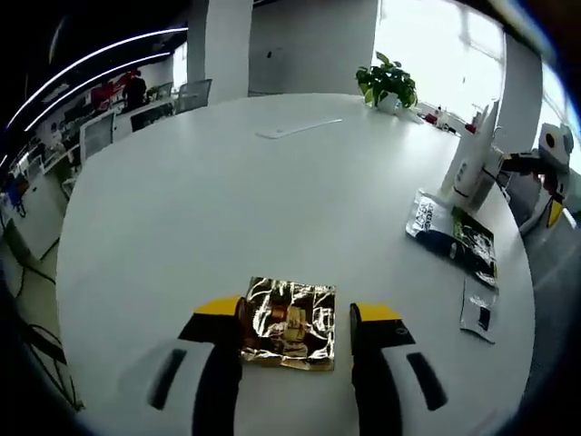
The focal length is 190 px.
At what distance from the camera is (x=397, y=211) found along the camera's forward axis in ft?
0.667

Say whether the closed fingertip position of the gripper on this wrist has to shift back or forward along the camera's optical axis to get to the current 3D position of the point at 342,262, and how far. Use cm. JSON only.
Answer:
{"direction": "forward", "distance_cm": 2.6}

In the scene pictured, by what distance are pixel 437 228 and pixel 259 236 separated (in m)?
0.199

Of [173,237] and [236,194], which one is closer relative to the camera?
[173,237]

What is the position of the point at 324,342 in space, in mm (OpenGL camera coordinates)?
(18, -75, -98)

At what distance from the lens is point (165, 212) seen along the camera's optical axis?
182mm

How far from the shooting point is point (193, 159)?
276mm

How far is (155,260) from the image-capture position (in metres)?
0.136

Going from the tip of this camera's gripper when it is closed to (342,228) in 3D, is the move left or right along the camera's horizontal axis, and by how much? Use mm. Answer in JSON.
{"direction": "right", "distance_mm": 48}

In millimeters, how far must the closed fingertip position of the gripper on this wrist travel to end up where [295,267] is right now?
24

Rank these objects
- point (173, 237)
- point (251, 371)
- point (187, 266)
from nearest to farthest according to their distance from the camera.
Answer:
1. point (251, 371)
2. point (187, 266)
3. point (173, 237)

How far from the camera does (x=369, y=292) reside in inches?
5.11

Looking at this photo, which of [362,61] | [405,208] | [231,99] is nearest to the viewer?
[405,208]

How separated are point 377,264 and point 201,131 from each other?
0.460m

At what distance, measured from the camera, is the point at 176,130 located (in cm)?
42.4

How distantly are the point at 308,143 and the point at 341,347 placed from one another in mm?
325

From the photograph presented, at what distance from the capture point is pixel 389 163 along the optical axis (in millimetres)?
302

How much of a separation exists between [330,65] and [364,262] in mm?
2854

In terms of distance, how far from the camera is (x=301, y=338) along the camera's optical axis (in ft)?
0.326

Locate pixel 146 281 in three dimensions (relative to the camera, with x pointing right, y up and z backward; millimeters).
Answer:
(-125, -53, -120)

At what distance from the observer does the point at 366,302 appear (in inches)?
4.89

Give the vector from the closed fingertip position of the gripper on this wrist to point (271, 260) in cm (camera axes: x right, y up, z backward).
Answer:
(-1.5, 1.7, -2.4)

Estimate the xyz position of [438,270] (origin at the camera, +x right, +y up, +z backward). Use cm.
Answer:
(13.8, -5.0, -14.2)

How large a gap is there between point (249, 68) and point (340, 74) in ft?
5.818

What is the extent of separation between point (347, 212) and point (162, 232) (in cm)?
19.2

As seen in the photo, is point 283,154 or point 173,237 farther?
point 283,154

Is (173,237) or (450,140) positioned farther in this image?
(450,140)
